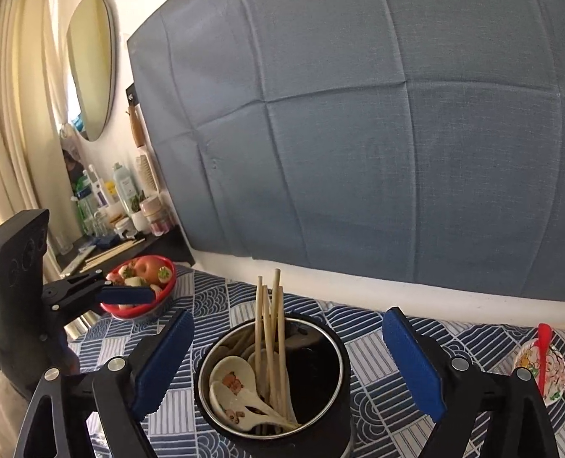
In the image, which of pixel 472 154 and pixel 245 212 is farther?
pixel 245 212

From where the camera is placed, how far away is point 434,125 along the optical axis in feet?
0.82

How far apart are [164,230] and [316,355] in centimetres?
58.8

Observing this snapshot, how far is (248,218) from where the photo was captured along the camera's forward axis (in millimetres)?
505

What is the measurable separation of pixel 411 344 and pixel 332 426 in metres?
0.09

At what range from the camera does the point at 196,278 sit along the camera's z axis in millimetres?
539

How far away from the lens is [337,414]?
0.12m

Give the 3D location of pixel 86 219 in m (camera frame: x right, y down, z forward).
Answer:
(-0.803, -0.048, 0.840)

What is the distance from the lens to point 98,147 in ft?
2.43

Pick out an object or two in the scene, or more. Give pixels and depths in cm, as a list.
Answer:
- red fruit bowl (152,270): 45.3 cm
- blue backdrop cloth (370,130): 30.0 cm
- black utensil holder (306,440): 10.8 cm

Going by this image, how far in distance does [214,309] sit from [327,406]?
0.37 meters

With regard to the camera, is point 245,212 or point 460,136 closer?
point 460,136

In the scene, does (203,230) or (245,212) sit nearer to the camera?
(245,212)

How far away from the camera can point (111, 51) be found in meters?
0.46

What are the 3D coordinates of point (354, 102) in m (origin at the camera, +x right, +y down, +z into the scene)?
(0.090, -0.162, 0.292)

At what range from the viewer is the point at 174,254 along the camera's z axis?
0.68 meters

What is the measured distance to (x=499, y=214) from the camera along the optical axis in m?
0.25

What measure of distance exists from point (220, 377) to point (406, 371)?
0.13 metres
